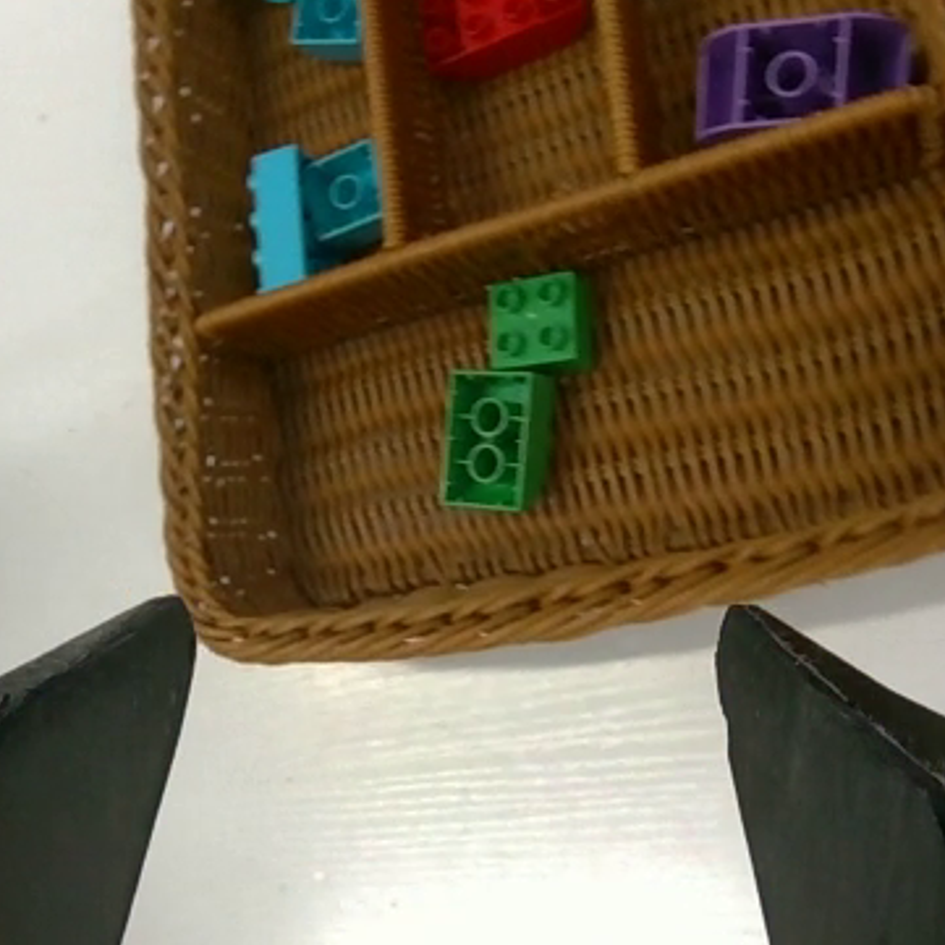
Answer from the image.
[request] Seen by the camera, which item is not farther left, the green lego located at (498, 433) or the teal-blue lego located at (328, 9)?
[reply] the green lego
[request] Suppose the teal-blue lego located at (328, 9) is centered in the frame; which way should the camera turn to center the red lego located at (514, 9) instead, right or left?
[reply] right
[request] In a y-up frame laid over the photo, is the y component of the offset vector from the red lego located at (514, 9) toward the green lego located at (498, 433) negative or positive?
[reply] negative
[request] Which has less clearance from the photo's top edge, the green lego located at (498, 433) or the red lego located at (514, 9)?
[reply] the red lego
